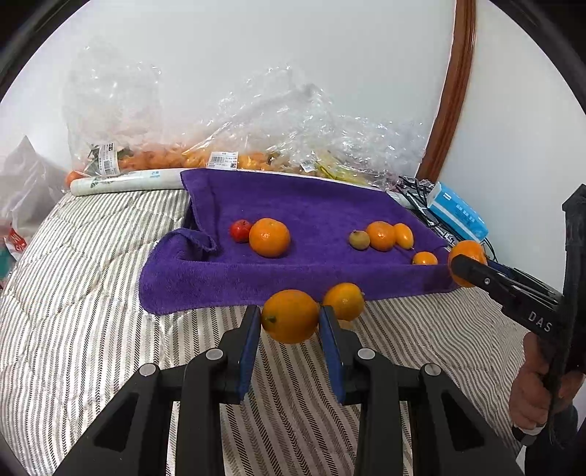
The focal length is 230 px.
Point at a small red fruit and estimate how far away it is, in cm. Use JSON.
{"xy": [241, 229], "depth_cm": 22.7}
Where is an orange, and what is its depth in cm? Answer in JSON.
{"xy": [289, 314], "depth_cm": 11.1}
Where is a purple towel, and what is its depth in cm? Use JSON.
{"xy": [196, 266], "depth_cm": 15.3}
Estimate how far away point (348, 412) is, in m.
0.123
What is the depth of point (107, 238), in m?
0.201
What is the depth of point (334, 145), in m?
0.416
